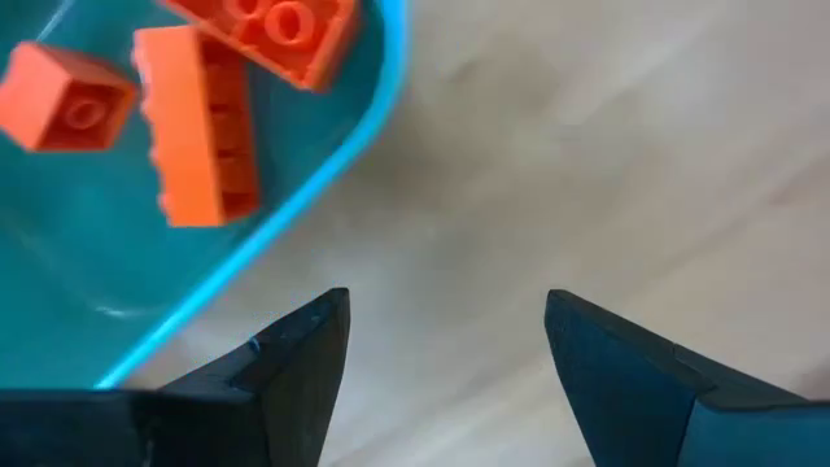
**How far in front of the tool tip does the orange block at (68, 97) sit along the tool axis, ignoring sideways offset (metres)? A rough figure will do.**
Looks like 0.06 m.

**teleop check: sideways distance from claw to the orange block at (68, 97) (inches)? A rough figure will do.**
For the orange block at (68, 97): 5 in left.

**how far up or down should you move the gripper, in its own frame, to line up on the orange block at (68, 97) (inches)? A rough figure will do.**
It's 2 in up.

